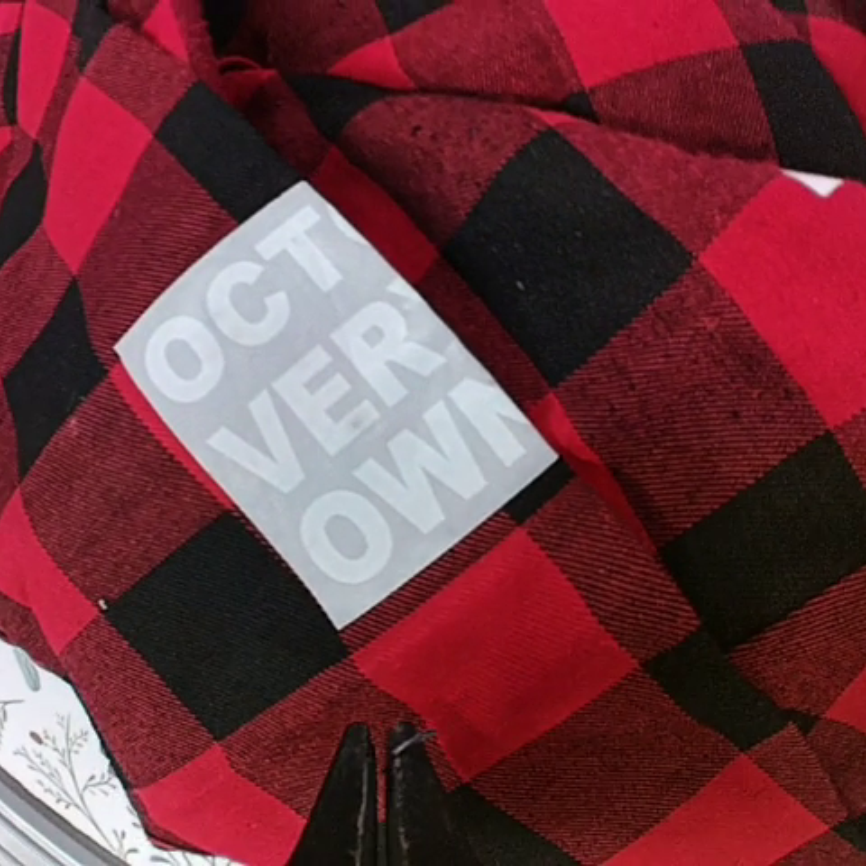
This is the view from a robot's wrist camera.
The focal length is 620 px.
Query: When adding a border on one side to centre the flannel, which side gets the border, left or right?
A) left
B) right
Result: B
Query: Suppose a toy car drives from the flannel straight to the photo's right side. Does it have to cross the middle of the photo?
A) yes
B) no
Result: B
